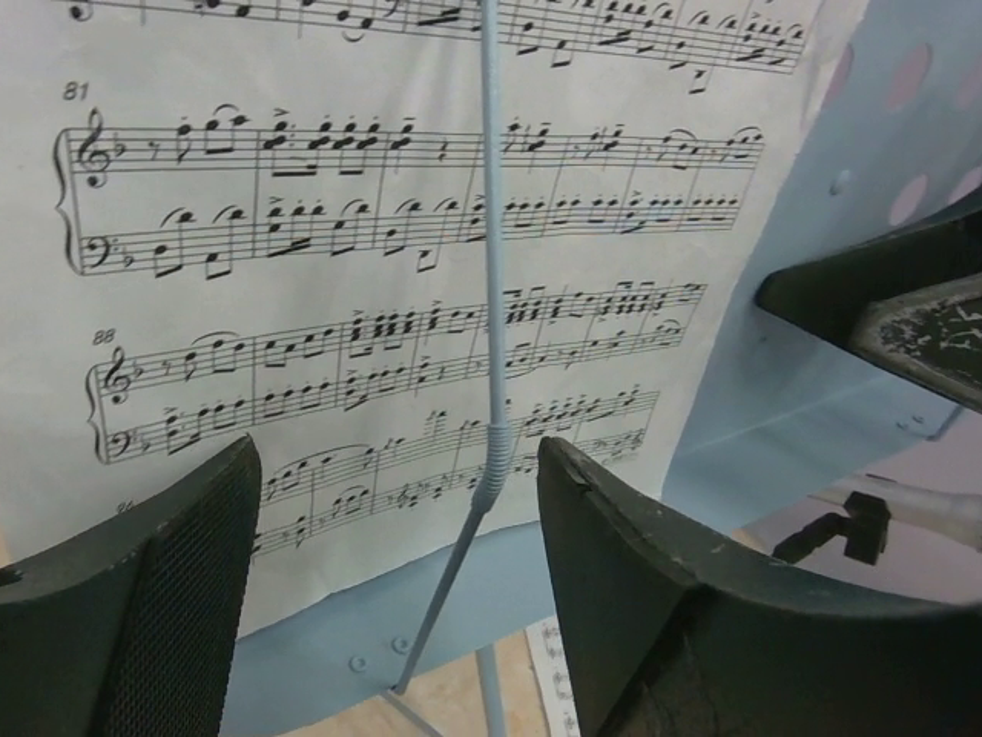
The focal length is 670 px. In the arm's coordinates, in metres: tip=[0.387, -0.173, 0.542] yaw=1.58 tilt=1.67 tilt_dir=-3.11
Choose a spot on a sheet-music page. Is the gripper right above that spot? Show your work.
Sheet-music page: at (195, 165)
Spot straight below the gripper: (355, 579)
Error right in the picture: about -0.047 m
Error up in the picture: about 0.009 m
Picture right, in the arm's axes = (cos(yaw), sin(yaw)) = (cos(1.58), sin(1.58)) = (-0.009, 1.000)
Picture up, in the arm's axes = (-sin(yaw), cos(yaw)) = (-1.000, -0.009)
Move = error right * picture right + error up * picture up = -0.047 * (-0.009, 1.000) + 0.009 * (-1.000, -0.009) = (-0.009, -0.047) m
Goal = tip + move = (0.387, -0.173) + (-0.009, -0.047) = (0.378, -0.220) m
Distance to move = sqrt((-0.009)^2 + (-0.047)^2) = 0.048 m
Lined up (within 0.02 m)? 0.048 >= 0.02, so no
